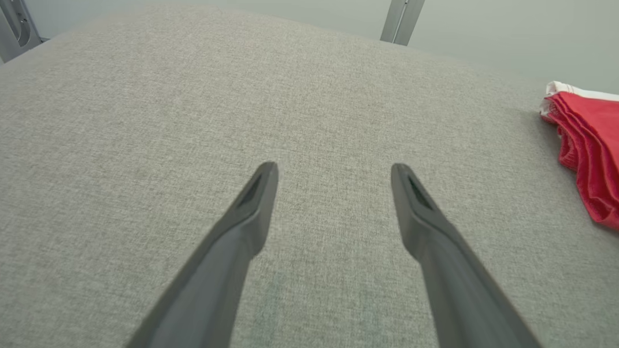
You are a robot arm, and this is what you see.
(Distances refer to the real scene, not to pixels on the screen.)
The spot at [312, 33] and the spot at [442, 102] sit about 19.0 cm from each other.
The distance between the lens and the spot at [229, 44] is 30.1 cm.
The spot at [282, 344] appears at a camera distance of 13.6 cm.
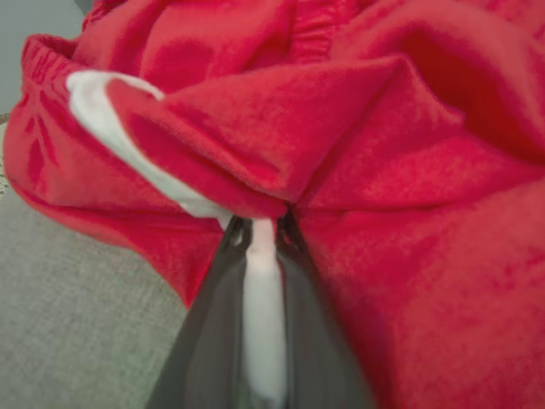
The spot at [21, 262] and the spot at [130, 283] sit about 4.3 cm from each other.
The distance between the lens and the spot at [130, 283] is 8.4 cm.
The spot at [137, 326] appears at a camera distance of 7.9 cm.
